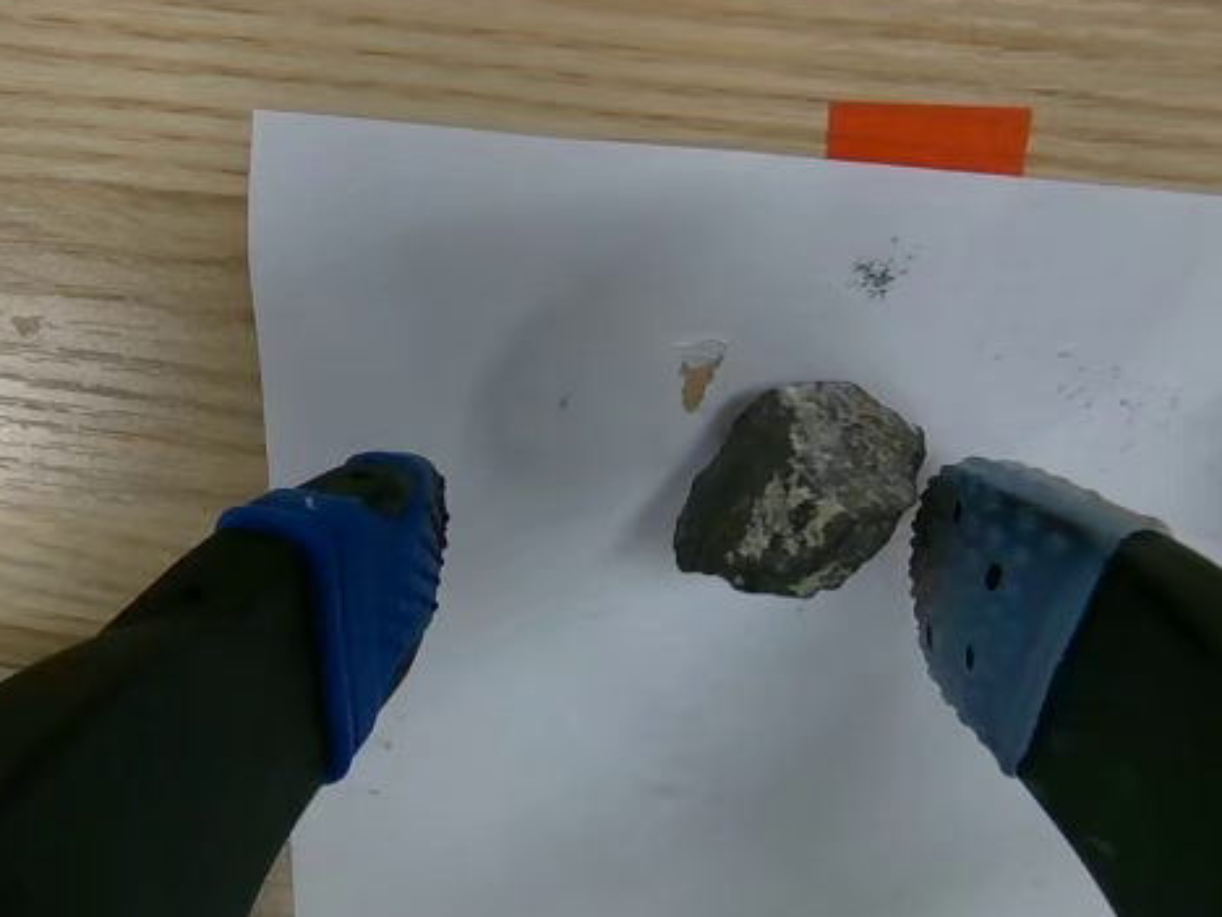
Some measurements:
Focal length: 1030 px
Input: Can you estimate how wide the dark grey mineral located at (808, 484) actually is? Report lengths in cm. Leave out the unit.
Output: 1.9
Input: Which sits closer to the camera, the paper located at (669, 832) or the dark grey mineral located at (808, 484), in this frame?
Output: dark grey mineral
